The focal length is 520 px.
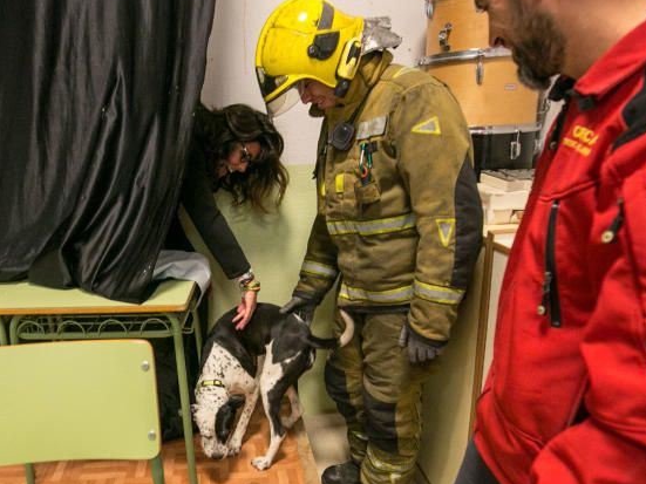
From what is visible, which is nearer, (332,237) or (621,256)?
(621,256)

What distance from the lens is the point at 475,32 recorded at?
170cm

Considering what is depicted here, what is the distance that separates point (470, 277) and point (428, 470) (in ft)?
2.59

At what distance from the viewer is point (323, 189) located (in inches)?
66.7

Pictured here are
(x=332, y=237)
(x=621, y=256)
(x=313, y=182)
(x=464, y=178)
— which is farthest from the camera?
(x=313, y=182)

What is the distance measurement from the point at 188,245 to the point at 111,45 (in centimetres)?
82

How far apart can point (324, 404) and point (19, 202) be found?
1.54 metres

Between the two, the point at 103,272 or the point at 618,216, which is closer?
the point at 618,216

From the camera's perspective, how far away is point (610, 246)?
0.68 metres

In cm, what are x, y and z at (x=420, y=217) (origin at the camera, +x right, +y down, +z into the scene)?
(24, -6, 145)

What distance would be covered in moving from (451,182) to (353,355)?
70 centimetres

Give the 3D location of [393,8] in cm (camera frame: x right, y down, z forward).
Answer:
(24, -87, 209)

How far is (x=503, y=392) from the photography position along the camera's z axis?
0.88 m

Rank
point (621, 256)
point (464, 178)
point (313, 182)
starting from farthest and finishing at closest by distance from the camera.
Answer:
point (313, 182) → point (464, 178) → point (621, 256)

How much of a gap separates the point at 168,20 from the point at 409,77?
2.54 ft

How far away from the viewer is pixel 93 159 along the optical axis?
166 centimetres

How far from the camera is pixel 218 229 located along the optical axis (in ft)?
6.37

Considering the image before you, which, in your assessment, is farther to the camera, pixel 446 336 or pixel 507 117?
pixel 507 117

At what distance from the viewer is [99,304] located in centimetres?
158

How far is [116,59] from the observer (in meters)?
1.60

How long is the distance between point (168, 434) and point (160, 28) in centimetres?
153

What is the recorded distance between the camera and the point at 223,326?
191cm

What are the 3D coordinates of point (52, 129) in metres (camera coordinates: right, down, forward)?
(-0.93, -0.39, 1.67)
